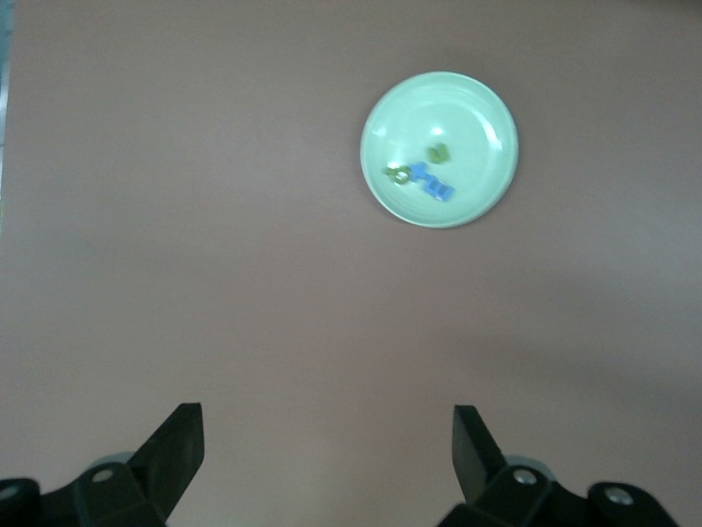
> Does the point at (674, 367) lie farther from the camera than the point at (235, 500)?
No.
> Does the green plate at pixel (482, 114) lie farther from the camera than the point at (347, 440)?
No.
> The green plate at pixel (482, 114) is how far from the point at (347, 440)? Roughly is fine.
Roughly 20 inches.
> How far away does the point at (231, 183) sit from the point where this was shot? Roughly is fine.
Estimated at 25 inches.
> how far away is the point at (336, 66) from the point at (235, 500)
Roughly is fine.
Around 27 inches.
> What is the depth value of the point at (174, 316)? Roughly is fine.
About 27 inches.
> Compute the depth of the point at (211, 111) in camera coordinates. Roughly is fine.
Roughly 25 inches from the viewpoint.
